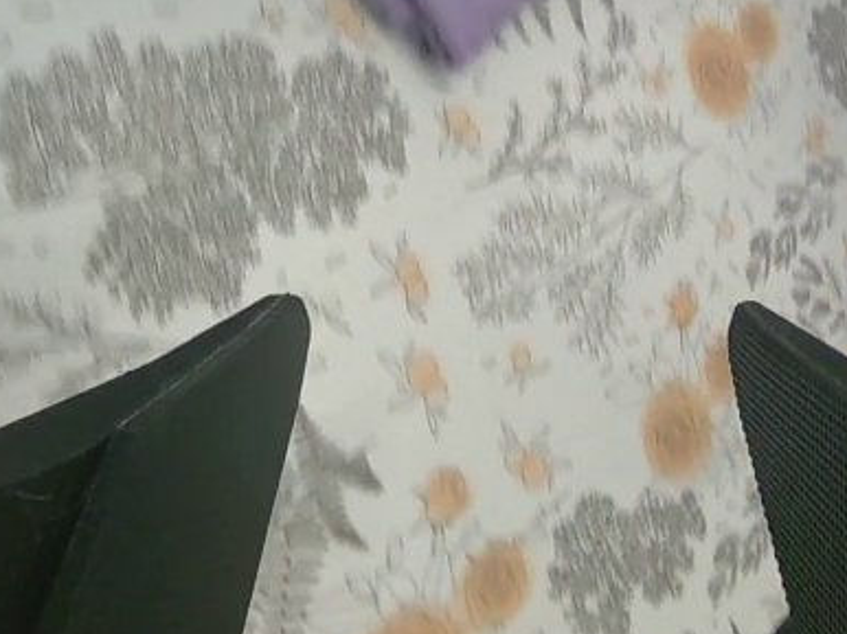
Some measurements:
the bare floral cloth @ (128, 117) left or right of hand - left
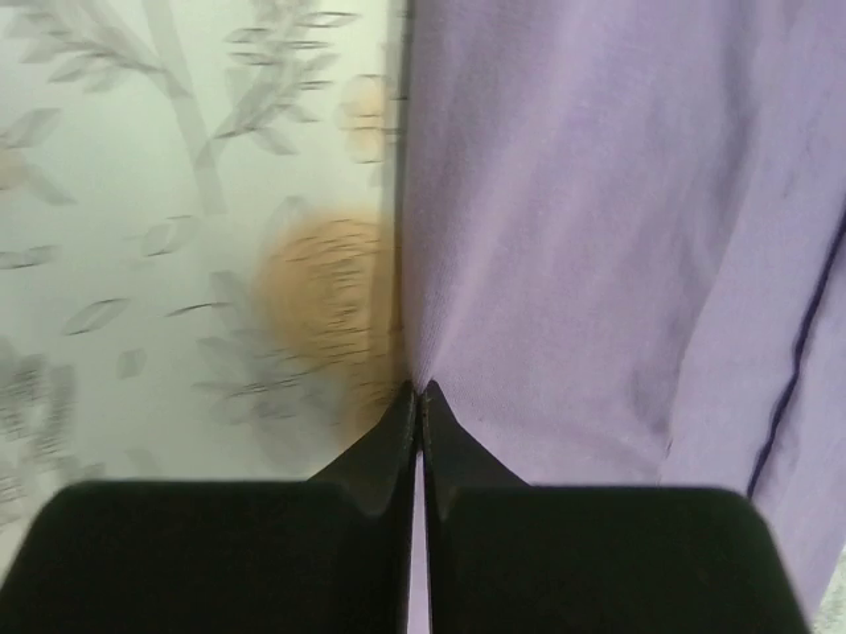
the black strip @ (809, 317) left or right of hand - right
